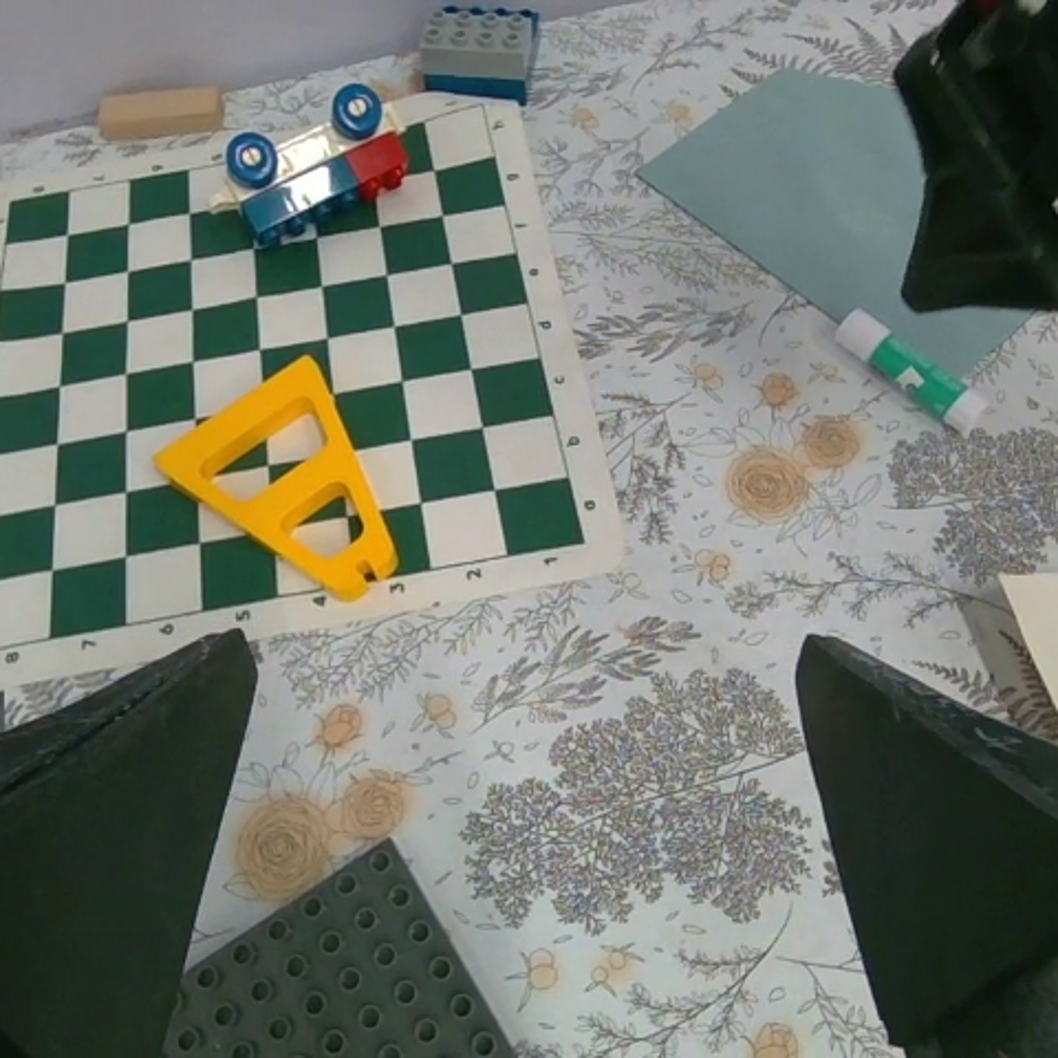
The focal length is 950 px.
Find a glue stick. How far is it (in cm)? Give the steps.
Location: (942, 395)
Edge pixels: (843, 320), (977, 420)
Span in the image = √((977 - 843)² + (420 - 320)²) = 167 px
Physical span ≈ 8.4 cm
Distance = focal length × physical span / span in the image = 950 × 8.4 / 167 = 47.8 cm
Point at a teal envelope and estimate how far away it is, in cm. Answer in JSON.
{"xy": [794, 175], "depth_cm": 55.1}
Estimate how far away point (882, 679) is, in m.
0.119
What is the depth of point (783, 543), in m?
0.451
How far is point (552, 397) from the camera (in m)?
0.493
